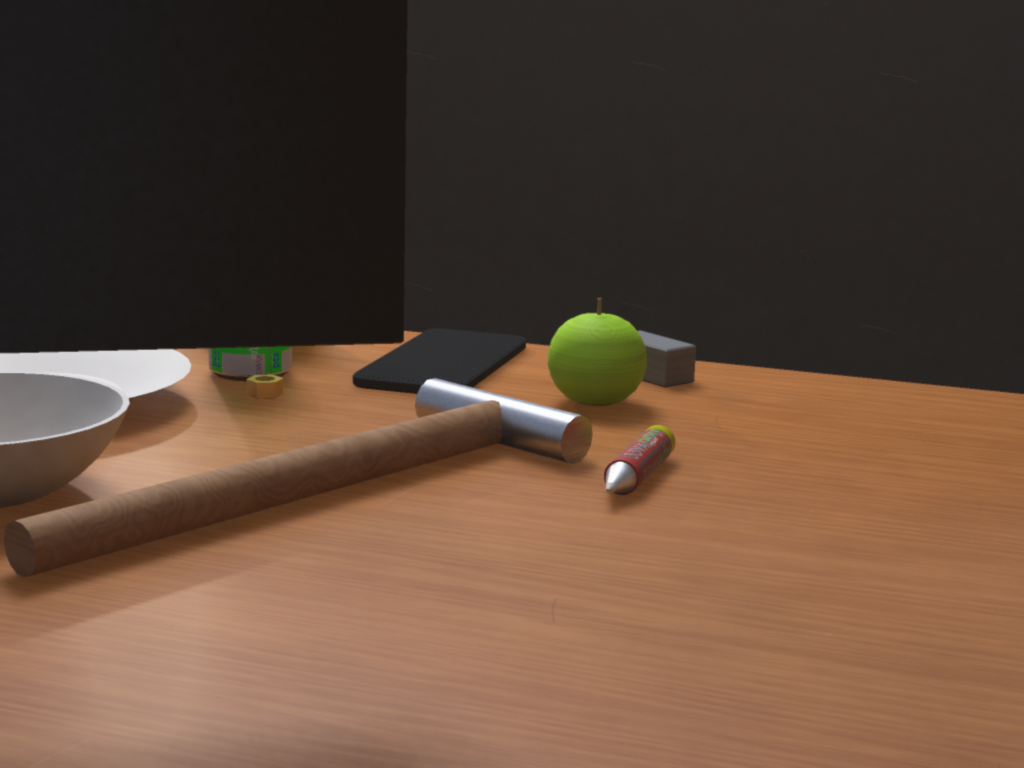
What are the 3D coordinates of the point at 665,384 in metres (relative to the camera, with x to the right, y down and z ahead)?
(0.098, 0.000, 1.072)

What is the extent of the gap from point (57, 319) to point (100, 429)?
193 mm

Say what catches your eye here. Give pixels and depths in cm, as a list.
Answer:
- hammer [296,475]: 81.3 cm
- marker [639,460]: 85.8 cm

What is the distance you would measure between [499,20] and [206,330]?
870mm

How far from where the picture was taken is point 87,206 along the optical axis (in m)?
0.608

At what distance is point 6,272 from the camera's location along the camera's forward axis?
1.993 feet

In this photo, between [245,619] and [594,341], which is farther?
[594,341]

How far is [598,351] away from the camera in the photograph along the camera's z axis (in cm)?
99.4

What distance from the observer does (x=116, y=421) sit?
815 mm

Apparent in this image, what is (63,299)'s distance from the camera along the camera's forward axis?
0.614 m

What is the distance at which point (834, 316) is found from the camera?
1404 mm

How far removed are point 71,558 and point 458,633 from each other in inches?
7.01

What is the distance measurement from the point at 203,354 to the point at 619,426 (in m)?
0.312

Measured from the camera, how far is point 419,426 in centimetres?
88.1

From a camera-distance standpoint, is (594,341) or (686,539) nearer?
(686,539)

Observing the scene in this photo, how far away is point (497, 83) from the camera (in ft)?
4.774

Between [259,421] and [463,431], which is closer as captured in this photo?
[463,431]

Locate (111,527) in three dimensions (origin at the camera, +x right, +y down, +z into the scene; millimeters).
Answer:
(-176, 63, 735)
